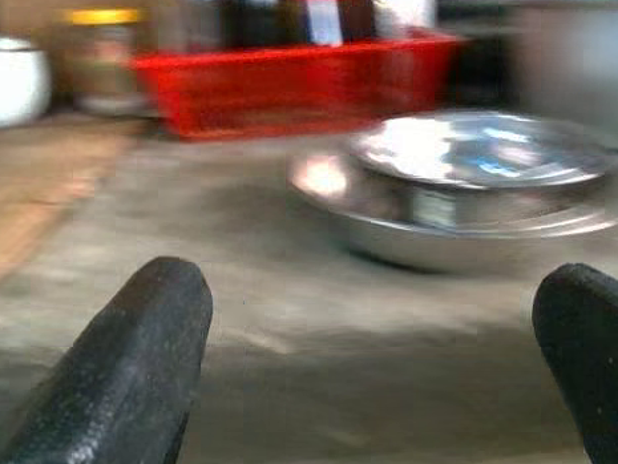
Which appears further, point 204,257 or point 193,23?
point 193,23

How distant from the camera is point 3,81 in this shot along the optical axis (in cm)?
63.8

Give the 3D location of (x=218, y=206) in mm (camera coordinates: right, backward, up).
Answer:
(-63, -383, 18)

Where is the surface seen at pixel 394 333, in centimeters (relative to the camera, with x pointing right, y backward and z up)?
(3.8, -24.0, -4.5)

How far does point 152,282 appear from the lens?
8.7cm

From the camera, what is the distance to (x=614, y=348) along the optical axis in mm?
76

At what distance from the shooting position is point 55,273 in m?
0.303

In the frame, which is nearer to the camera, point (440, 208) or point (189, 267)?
point (189, 267)

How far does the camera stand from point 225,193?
1.328 ft

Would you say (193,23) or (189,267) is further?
(193,23)

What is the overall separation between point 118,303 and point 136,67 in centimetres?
46.8

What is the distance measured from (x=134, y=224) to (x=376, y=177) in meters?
0.165

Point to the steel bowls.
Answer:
(475, 181)

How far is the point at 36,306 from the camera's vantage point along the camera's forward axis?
27.1 cm

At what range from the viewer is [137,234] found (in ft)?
1.131

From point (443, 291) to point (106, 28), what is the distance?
545 mm

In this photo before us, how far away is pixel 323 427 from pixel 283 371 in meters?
0.040

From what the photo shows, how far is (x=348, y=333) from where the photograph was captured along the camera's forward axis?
0.241m
